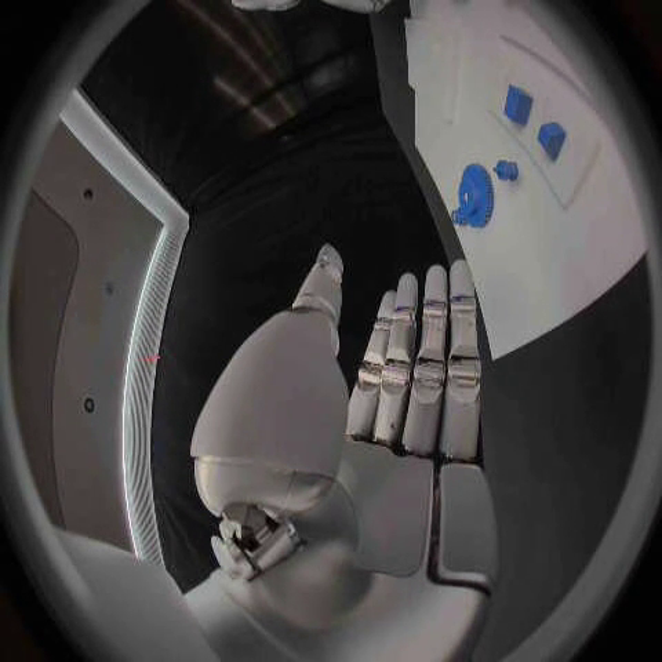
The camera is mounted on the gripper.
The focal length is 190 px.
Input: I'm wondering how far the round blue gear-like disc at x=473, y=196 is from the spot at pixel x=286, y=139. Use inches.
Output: ~55.8 in
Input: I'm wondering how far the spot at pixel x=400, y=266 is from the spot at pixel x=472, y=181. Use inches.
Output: ~20.9 in
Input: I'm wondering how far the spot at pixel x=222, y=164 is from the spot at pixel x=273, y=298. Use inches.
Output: ~46.2 in
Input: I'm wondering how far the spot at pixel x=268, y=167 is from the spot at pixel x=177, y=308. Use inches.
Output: ~42.2 in
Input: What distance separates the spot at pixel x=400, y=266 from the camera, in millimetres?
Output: About 664 mm.
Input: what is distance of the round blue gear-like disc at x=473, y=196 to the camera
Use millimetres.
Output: Its depth is about 151 mm.
